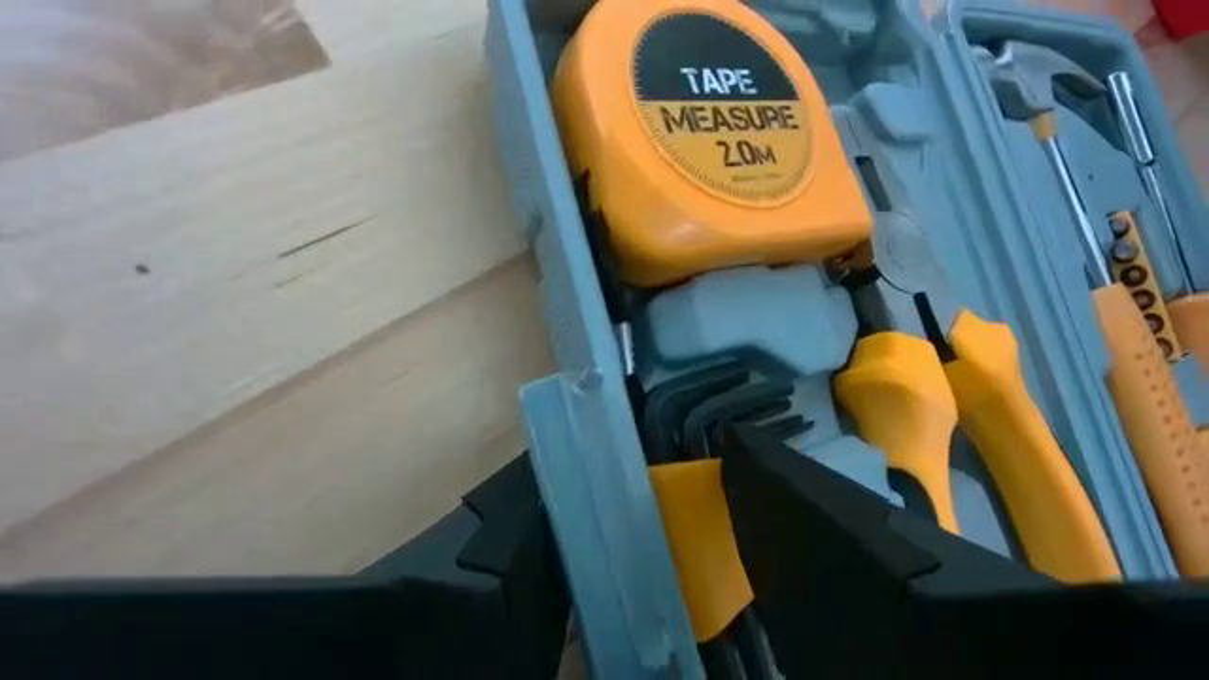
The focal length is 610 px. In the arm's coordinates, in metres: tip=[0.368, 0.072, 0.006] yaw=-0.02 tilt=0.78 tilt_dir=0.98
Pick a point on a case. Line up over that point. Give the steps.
Case: at (565, 454)
Spot straight below the gripper: (666, 452)
Error right in the picture ~ -0.027 m
Error up in the picture ~ -0.004 m
Picture right, in the arm's axes = (cos(yaw), sin(yaw)) = (cos(-0.02), sin(-0.02)) = (1.000, -0.020)
Picture up, in the arm's axes = (-sin(yaw), cos(yaw)) = (0.020, 1.000)
Move = error right * picture right + error up * picture up = -0.027 * (1.000, -0.020) + (-0.004) * (0.020, 1.000) = (-0.027, -0.003) m
Goal = tip + move = (0.368, 0.072) + (-0.027, -0.003) = (0.341, 0.069) m
Distance to move = sqrt((-0.027)**2 + (-0.003)**2) = 0.027 m
Already lined up (within 0.02 m)? 0.027 >= 0.02, so no
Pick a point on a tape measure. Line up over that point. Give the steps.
Tape measure: at (718, 140)
Spot straight below the gripper: (666, 452)
Error right in the picture ~ -0.005 m (measured parallel to the ground, though from here the point appears right of the landing spot)
Error up in the picture ~ 0.047 m
Picture right, in the arm's axes = (cos(yaw), sin(yaw)) = (cos(-0.02), sin(-0.02)) = (1.000, -0.020)
Picture up, in the arm's axes = (-sin(yaw), cos(yaw)) = (0.020, 1.000)
Move = error right * picture right + error up * picture up = -0.005 * (1.000, -0.020) + 0.047 * (0.020, 1.000) = (-0.004, 0.047) m
Goal = tip + move = (0.368, 0.072) + (-0.004, 0.047) = (0.364, 0.119) m
Distance to move = sqrt((-0.004)**2 + 0.047**2) = 0.047 m
Already lined up (within 0.02 m)? 0.047 >= 0.02, so no
